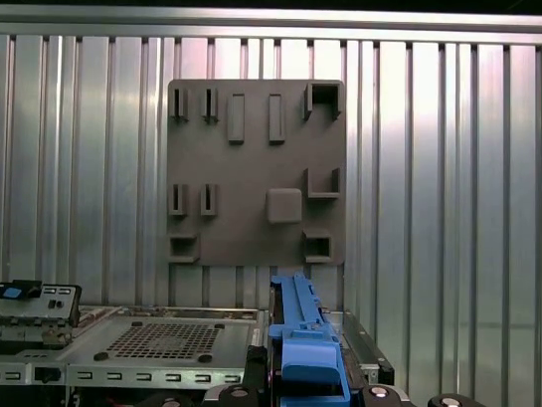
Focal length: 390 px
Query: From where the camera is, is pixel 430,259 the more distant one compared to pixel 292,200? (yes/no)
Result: Yes.
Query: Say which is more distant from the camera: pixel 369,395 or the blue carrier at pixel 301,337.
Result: The blue carrier at pixel 301,337.
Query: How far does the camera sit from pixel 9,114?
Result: 0.467 meters.
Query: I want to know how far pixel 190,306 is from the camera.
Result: 0.466 meters.
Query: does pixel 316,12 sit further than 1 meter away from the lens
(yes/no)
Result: No.
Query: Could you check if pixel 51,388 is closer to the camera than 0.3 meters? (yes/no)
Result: No.
